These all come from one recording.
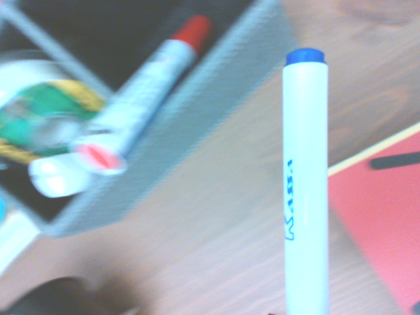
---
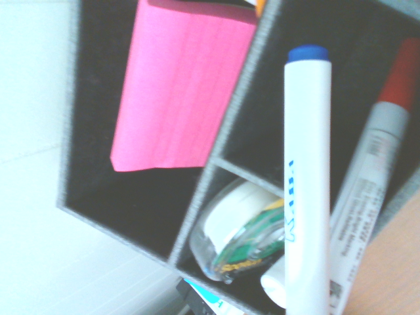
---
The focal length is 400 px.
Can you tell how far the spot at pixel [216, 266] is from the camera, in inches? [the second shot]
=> 8.0 in
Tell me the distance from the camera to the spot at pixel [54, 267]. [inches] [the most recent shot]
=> 14.6 in
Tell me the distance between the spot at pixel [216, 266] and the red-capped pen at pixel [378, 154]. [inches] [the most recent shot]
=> 3.8 in
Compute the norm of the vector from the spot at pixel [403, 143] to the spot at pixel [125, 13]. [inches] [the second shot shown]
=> 5.3 in
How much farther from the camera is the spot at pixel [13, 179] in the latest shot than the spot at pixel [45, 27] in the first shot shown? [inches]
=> 1.9 in
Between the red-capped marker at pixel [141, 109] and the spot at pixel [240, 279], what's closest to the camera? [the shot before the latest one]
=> The red-capped marker at pixel [141, 109]
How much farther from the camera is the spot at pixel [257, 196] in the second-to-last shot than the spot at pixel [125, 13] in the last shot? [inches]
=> 2.3 in
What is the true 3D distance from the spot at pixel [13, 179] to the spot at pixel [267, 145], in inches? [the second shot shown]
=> 6.0 in
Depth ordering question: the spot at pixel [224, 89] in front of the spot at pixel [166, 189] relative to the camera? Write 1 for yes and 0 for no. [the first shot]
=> 1
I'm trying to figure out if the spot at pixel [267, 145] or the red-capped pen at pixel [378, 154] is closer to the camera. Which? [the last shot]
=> The red-capped pen at pixel [378, 154]
